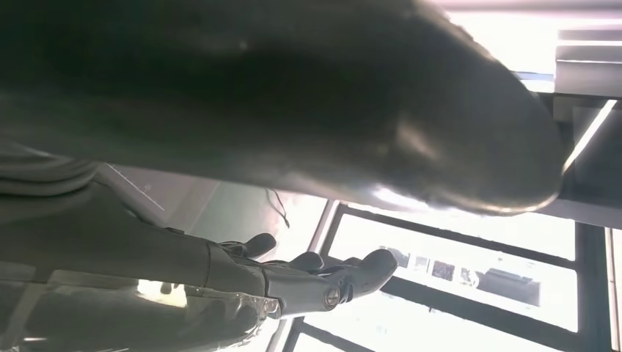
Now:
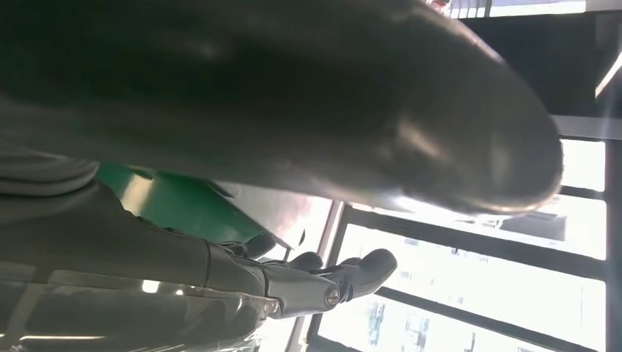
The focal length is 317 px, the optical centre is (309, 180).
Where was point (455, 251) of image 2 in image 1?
[429, 309]
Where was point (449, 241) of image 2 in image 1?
[424, 299]
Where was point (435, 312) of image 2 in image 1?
out of view
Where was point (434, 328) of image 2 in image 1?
out of view
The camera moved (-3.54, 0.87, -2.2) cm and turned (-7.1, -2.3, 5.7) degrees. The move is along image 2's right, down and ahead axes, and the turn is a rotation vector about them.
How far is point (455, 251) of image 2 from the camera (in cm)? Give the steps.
Same point in image 1: (429, 309)
Lens distortion: small
Without the rotation = (429, 309) rotated by (7.1, 2.3, -5.7) degrees = (449, 254)
Shift in x = 449 − 455 = -6 px, too small to triangulate
Estimated depth ≈ 119.8 cm
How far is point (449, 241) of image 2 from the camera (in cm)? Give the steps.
Same point in image 1: (424, 299)
Lens distortion: small
Without the rotation = (424, 299) rotated by (7.1, 2.3, -5.7) degrees = (443, 245)
Shift in x = 443 − 449 = -6 px, too small to triangulate
Estimated depth ≈ 120.6 cm
